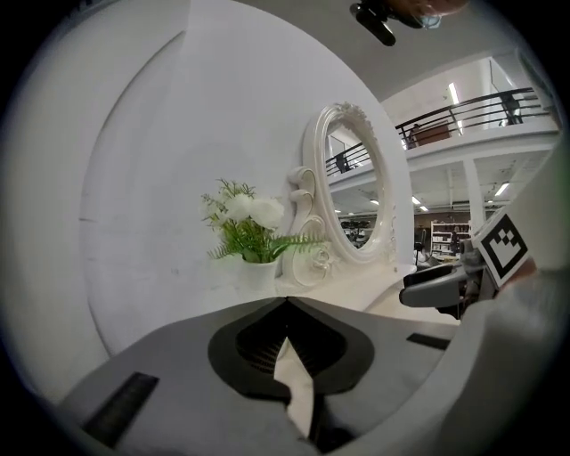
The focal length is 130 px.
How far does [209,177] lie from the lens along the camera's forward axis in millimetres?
271

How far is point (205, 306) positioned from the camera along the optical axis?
254 millimetres

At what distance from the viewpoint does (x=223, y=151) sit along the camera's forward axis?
0.283 metres

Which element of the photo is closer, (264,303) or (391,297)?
(264,303)

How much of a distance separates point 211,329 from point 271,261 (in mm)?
162

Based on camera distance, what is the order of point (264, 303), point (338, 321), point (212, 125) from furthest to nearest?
point (212, 125) > point (264, 303) > point (338, 321)

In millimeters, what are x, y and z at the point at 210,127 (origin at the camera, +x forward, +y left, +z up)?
(265, 186, 250)

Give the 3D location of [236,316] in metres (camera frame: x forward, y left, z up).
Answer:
(0.070, 0.029, -0.055)

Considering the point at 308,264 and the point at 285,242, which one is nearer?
the point at 285,242

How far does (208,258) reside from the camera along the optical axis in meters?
0.269

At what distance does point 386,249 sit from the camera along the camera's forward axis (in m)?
0.566

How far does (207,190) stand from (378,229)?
0.698 m

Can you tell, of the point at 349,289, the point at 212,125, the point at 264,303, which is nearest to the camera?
the point at 264,303

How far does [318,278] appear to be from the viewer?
35.5cm

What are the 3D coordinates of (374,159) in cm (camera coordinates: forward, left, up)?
(60.0, -48.4, 36.4)

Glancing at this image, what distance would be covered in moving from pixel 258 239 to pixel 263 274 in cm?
6.0

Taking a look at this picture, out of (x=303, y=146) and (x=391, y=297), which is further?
(x=391, y=297)

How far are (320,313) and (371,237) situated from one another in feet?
2.037

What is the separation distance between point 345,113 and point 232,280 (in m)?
0.734

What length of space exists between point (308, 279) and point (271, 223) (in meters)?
0.258

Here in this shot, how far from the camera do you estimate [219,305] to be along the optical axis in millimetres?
269

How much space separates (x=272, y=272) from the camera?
0.215m

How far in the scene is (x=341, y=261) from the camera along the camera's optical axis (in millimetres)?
407
